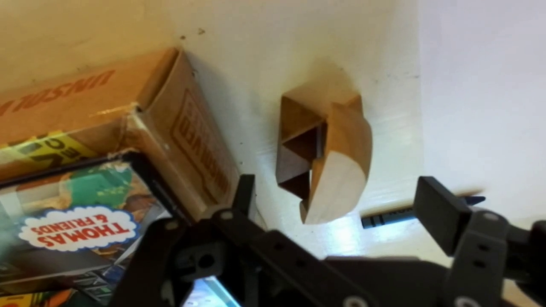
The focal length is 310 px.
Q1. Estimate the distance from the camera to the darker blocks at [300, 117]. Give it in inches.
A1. approximately 6.3 inches

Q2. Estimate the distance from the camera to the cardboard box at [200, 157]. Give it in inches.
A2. approximately 5.7 inches

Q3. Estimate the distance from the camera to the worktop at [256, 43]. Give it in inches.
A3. approximately 5.8 inches

